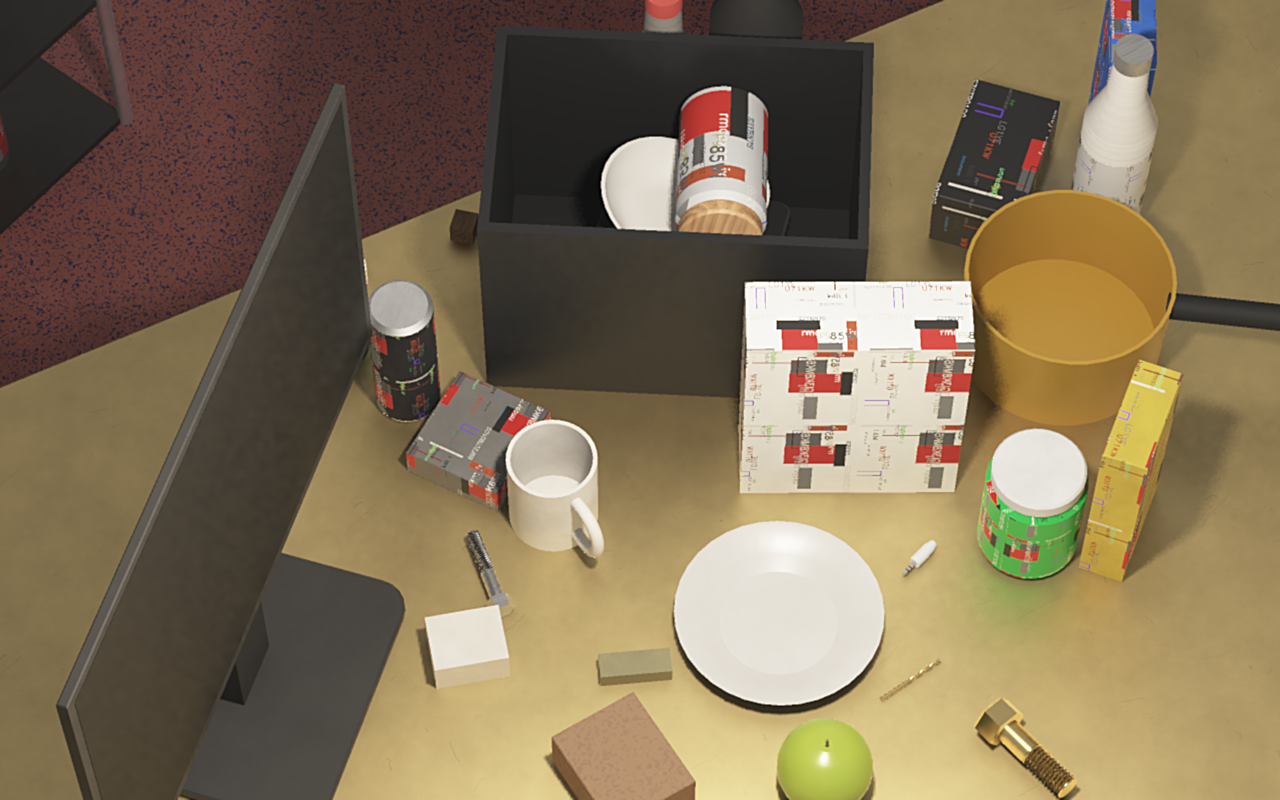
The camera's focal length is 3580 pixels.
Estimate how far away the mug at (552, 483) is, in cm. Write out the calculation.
True size: about 10.4 cm
Edges: (547, 420), (558, 550)
Apparent size = sqrt((558 - 547)^2 + (550 - 420)^2) = 130 px
Depth = focal length * true size / apparent size = 3580 * 10.4 / 130 = 286.4 cm
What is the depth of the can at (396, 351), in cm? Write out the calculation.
True size: about 5.1 cm
Edges: (371, 353), (436, 348)
Apparent size = sqrt((436 - 371)^2 + (353 - 348)^2) = 65 px
Depth = focal length * true size / apparent size = 3580 * 5.1 / 65 = 280.9 cm
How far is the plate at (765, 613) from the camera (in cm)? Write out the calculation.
True size: about 16.3 cm
Edges: (674, 613), (883, 613)
Apparent size = 883 - 674 = 209 px
Depth = focal length * true size / apparent size = 3580 * 16.3 / 209 = 279.2 cm
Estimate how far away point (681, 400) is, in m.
2.92
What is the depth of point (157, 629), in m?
2.43
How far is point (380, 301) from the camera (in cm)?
280.8
